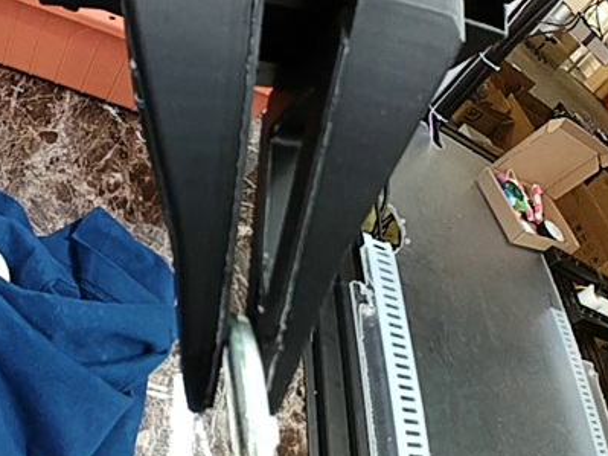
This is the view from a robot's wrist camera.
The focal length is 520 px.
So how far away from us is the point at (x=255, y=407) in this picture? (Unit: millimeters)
It's 81 millimeters away.
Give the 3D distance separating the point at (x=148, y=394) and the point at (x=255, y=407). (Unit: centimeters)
~26.3 centimeters
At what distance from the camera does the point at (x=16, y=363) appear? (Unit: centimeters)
I'd say 21.8 centimeters.
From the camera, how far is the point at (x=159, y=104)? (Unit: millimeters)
That's 71 millimeters.
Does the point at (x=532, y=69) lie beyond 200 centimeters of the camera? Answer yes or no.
yes
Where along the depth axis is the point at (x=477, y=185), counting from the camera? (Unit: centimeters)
Approximately 82.4 centimeters.
